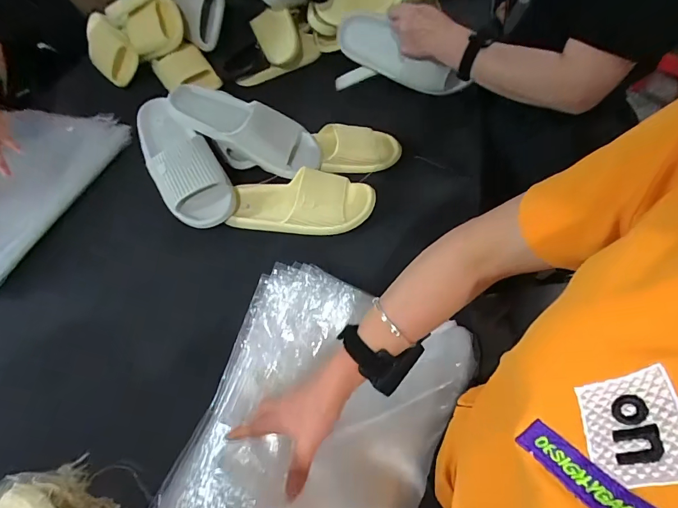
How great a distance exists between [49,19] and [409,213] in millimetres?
1589

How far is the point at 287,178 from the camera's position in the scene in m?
0.731

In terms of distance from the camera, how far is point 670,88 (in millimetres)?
1906

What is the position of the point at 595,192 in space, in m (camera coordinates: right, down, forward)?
(0.158, -0.038, 0.246)

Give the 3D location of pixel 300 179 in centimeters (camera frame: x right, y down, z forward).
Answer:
(-6.8, -13.2, 70.5)

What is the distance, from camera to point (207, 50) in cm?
95.8

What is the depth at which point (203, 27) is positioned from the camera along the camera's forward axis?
0.928 meters

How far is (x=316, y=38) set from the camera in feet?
3.353

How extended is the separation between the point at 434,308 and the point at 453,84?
0.509 m

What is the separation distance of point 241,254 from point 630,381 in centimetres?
60.1

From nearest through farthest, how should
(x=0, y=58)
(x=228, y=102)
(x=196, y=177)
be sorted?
1. (x=196, y=177)
2. (x=228, y=102)
3. (x=0, y=58)

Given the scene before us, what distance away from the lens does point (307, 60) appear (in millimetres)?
1032

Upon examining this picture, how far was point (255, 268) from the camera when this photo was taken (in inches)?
27.49

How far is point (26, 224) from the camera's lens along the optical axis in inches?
27.83

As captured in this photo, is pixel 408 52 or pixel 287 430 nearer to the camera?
pixel 287 430

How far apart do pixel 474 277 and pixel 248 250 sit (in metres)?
0.433

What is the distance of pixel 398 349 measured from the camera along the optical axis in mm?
392

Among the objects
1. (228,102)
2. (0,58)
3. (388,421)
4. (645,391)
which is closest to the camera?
(645,391)

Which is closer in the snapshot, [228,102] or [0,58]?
[228,102]

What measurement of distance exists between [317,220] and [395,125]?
0.259 m

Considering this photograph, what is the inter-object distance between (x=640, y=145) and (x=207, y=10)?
38.05 inches

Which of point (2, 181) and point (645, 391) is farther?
point (2, 181)

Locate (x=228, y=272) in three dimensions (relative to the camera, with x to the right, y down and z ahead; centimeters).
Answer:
(-19.6, 3.3, 70.7)
